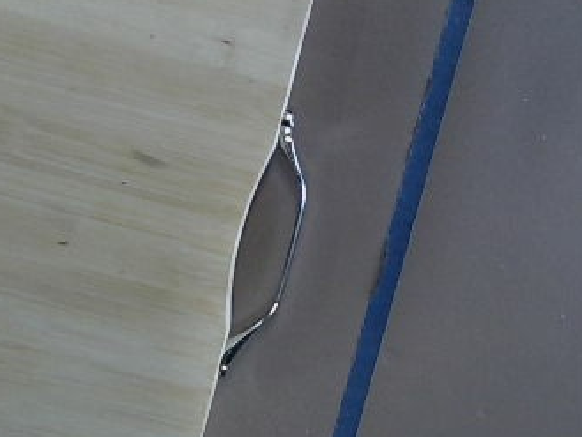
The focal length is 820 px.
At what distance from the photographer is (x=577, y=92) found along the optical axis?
352 mm

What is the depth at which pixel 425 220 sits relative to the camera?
357 millimetres

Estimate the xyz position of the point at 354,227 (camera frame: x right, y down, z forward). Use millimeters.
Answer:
(28, 4, 356)

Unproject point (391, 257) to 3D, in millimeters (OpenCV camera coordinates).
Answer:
(44, 17, 358)

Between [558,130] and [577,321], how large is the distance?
3.36 inches

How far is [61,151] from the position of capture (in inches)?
13.42

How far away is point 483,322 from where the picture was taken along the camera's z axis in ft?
1.18

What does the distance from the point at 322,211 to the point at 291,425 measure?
96 mm

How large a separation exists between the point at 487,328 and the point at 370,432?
7.0 cm

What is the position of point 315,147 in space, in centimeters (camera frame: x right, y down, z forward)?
(1.1, -3.1, 35.3)

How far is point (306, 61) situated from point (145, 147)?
7.8 cm

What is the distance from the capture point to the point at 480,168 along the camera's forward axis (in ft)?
1.16

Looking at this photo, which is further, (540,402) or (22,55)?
(540,402)

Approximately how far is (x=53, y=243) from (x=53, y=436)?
0.08 m

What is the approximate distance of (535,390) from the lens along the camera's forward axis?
0.36 meters

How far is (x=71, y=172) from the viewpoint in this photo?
0.34 meters

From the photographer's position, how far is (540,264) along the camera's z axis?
35.8 centimetres

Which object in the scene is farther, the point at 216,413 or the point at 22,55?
the point at 216,413

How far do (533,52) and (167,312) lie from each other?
193mm

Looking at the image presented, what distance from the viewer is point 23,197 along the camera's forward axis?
0.34 m
